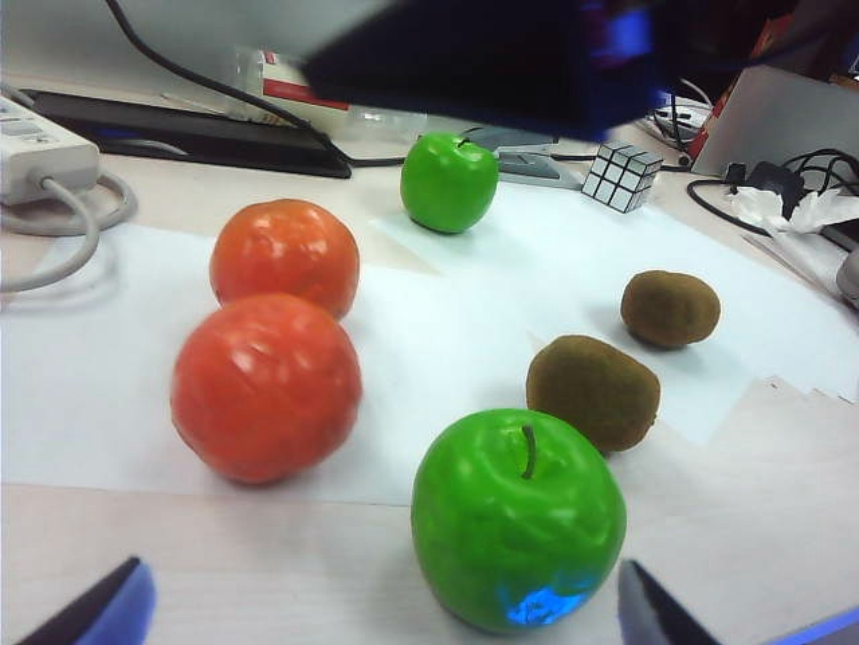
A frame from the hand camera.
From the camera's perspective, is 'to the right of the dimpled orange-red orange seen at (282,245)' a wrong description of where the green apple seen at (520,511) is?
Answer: no
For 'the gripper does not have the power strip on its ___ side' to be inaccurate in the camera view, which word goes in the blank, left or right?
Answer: left
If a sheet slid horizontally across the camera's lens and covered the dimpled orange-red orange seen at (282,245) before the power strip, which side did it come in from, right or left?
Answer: right
